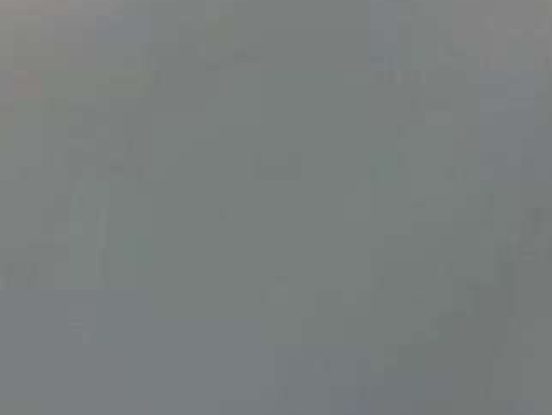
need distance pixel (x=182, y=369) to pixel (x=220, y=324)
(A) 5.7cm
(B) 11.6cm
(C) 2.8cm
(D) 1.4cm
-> (C)
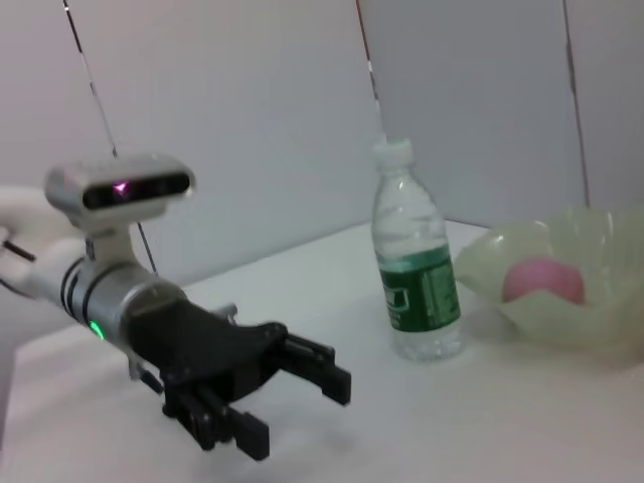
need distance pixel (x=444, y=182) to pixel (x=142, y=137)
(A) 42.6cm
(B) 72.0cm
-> (A)
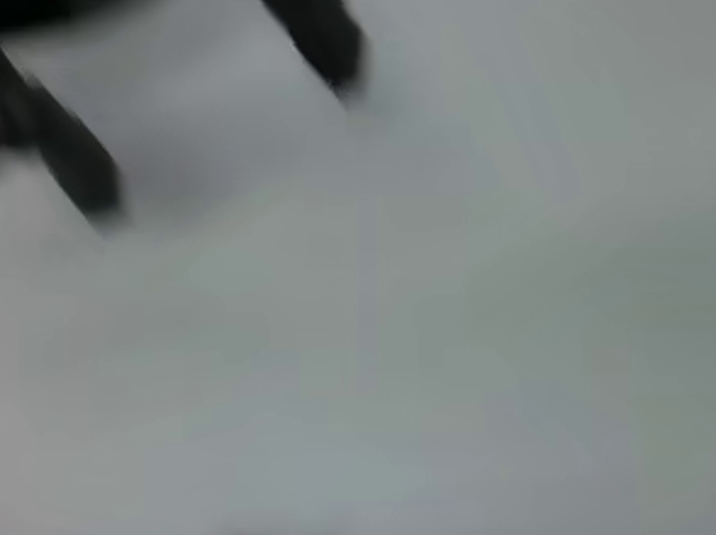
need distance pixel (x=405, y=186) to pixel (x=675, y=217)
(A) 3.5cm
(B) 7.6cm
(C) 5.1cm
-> (B)
